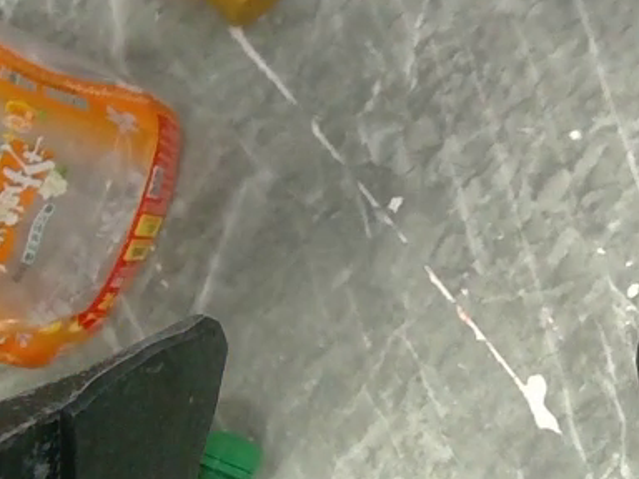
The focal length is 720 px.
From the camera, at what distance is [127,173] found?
0.34 metres

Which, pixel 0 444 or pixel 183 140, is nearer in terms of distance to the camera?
pixel 0 444

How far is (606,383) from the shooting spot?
373 millimetres

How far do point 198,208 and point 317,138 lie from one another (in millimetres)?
72

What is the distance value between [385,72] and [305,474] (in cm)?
21.9

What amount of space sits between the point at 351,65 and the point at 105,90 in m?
0.13

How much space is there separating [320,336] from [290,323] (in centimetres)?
1.7

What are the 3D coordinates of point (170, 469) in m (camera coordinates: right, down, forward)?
(-0.025, 0.040, 0.131)

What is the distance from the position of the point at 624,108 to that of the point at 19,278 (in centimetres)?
32.5

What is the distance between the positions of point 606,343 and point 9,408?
338 mm

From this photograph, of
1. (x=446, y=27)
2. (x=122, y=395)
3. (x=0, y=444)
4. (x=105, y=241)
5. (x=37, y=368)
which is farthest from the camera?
(x=446, y=27)

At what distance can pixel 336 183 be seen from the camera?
0.39m

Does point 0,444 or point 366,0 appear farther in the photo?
point 366,0

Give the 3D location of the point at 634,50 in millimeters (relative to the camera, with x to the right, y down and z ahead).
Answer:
(187, -113, 402)

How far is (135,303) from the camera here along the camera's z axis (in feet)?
1.26

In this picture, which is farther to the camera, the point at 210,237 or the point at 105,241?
the point at 210,237

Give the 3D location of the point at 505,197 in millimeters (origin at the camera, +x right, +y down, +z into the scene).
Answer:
(103, -24, 390)

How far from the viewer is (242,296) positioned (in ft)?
1.26

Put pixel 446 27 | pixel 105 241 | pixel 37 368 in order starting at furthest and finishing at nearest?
1. pixel 446 27
2. pixel 37 368
3. pixel 105 241

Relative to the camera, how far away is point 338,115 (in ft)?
1.31

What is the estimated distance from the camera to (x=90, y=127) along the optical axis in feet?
1.12

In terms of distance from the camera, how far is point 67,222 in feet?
1.13

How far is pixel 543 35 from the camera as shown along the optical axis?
0.40 m
